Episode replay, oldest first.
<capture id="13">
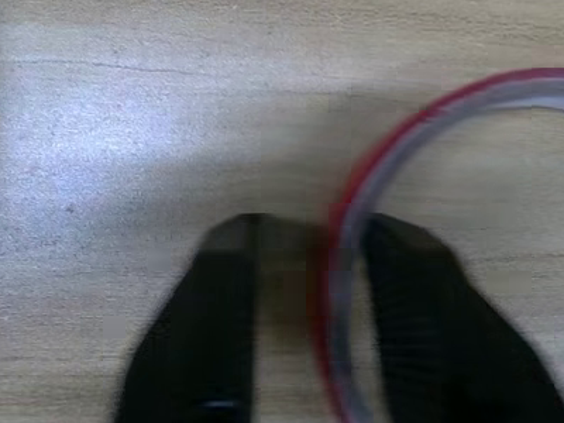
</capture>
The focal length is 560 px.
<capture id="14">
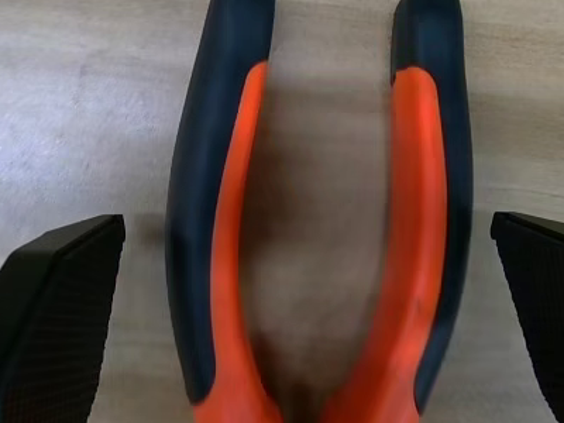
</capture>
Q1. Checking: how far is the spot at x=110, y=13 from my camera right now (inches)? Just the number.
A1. 4.5

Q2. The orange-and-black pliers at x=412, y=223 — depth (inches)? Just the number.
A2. 4.3

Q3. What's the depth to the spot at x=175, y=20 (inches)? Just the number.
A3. 4.6

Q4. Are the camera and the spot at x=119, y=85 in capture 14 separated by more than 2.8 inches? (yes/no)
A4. Yes.

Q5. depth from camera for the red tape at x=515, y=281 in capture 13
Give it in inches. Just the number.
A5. 4.6

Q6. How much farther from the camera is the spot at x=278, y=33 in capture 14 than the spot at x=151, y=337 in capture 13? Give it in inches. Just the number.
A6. 1.9

